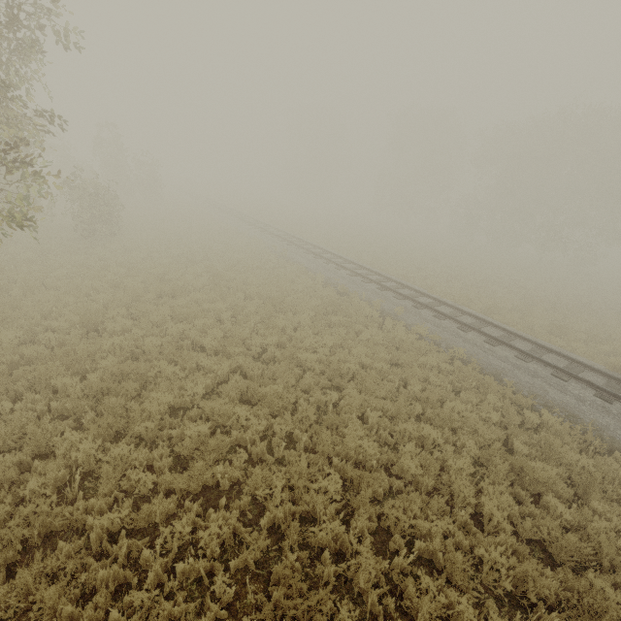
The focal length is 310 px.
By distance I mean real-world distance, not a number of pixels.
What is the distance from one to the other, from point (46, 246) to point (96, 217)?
3.10m

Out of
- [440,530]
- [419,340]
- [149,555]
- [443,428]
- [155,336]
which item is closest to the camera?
[149,555]

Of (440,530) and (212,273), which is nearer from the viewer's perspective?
(440,530)

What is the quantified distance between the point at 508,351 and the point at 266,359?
9.35 metres

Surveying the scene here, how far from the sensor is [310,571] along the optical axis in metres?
4.88

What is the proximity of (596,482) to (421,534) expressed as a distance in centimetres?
438

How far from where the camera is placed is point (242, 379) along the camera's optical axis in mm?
8648

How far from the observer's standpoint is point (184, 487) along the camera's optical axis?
5.45 meters

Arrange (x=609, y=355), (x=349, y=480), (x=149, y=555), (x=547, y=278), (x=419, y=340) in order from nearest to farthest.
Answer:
(x=149, y=555) < (x=349, y=480) < (x=419, y=340) < (x=609, y=355) < (x=547, y=278)

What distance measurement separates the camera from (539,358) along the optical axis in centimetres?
1144

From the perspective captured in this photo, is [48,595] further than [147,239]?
No

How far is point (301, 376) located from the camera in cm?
955

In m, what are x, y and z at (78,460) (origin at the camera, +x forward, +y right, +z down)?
(5.92, -4.43, 2.86)

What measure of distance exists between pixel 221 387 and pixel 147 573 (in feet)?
15.3

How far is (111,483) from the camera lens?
5465 millimetres

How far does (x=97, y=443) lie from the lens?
5945 millimetres

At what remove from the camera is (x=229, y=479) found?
6.05 m

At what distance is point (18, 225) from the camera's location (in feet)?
22.0

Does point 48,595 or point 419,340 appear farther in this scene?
point 419,340
